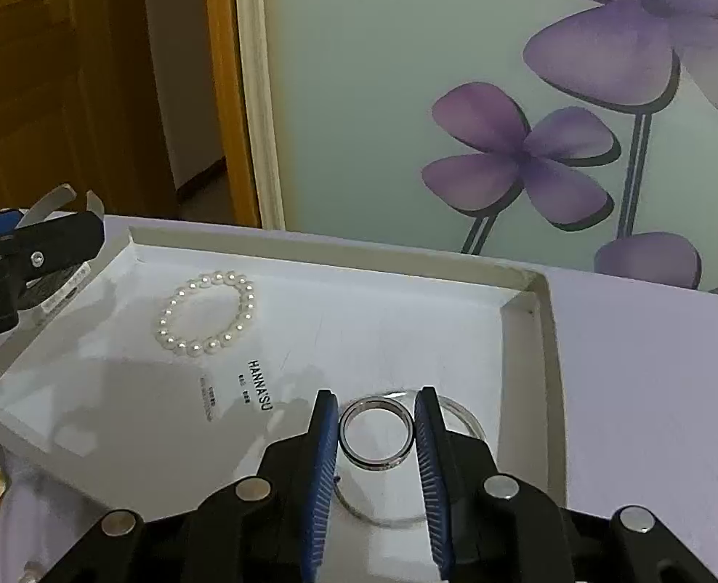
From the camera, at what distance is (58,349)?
0.24m

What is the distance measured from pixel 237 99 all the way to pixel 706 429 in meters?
0.67

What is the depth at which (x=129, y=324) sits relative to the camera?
0.854 ft

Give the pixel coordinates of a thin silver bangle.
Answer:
(387, 523)

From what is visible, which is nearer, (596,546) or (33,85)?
(596,546)

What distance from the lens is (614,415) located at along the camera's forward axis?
193mm

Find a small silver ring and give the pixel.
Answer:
(376, 462)

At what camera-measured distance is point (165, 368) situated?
0.756ft

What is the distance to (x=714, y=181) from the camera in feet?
1.58

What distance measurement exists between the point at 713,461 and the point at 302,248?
0.27 meters

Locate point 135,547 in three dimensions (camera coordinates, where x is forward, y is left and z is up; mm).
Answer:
(58, 37, -41)

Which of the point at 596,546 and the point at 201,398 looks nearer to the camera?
the point at 596,546

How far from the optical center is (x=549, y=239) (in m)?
0.63

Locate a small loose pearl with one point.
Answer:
(27, 579)

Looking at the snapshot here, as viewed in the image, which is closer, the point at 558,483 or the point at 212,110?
the point at 558,483

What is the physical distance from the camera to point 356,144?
63.2 centimetres

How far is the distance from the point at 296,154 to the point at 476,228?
297 millimetres

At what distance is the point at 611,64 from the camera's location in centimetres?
45.2

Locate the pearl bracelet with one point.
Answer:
[168,320]

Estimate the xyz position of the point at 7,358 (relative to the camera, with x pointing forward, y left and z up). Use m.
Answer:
(0.210, 0.216, -0.041)

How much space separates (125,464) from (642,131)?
2.131ft
